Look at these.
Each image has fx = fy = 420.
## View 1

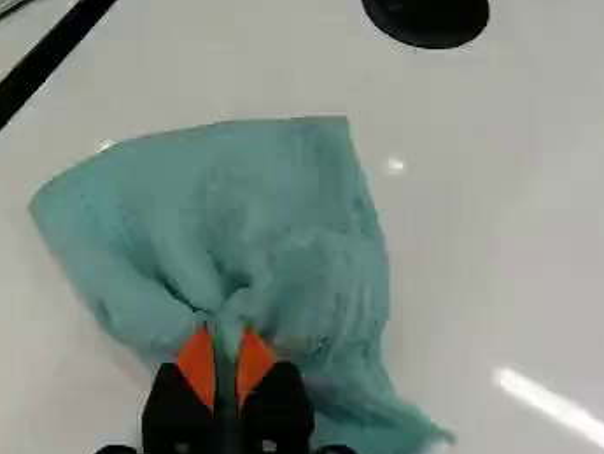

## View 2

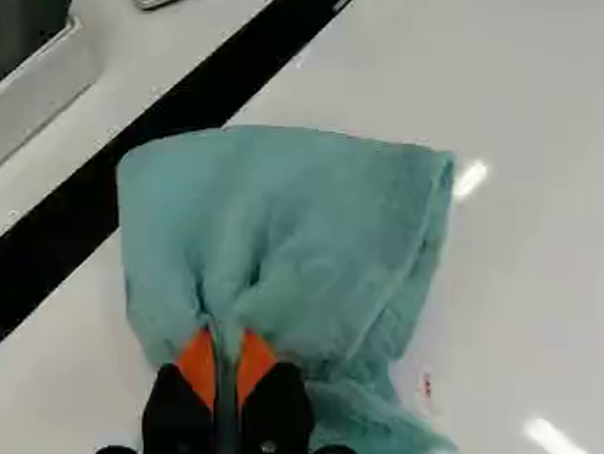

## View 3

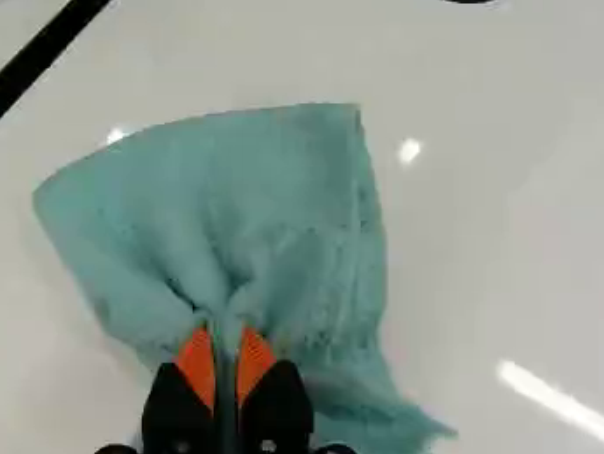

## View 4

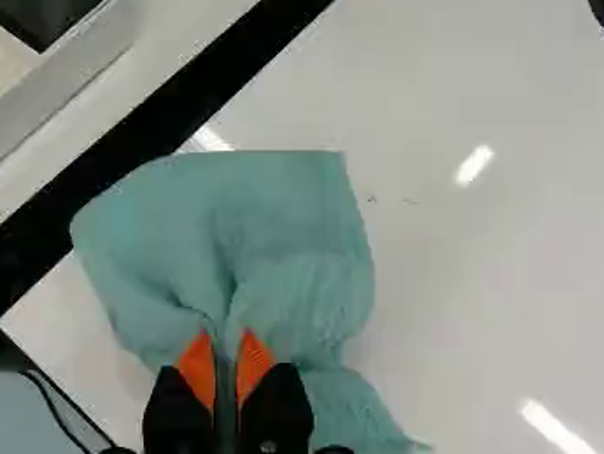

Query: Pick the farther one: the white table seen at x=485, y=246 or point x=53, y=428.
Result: point x=53, y=428
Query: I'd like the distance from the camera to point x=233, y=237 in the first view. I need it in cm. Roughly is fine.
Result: 20 centimetres
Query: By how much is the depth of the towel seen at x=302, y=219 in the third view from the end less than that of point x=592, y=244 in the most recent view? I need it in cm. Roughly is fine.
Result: 11 centimetres
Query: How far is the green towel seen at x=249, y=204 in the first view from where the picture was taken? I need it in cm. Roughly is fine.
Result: 20 centimetres
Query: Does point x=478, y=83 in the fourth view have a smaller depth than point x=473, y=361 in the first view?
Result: no
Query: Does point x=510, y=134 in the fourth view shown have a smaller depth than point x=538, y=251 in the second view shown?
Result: no
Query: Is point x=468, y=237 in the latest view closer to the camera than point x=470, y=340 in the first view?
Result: no
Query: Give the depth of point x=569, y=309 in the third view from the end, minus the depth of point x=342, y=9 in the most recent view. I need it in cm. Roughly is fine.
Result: -10 centimetres
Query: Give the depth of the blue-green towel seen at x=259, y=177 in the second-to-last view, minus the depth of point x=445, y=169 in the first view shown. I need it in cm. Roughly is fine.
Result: -7 centimetres
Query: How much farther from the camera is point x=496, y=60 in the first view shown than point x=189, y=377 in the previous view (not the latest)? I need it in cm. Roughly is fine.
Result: 19 centimetres
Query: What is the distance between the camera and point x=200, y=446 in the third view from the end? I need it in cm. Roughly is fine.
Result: 11 centimetres
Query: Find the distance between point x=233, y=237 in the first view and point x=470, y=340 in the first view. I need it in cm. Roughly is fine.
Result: 13 centimetres
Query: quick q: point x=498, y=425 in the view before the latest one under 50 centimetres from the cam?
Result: yes
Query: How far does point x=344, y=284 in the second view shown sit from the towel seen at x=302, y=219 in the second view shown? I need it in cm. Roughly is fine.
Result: 4 centimetres
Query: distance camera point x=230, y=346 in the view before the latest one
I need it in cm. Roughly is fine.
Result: 16 centimetres
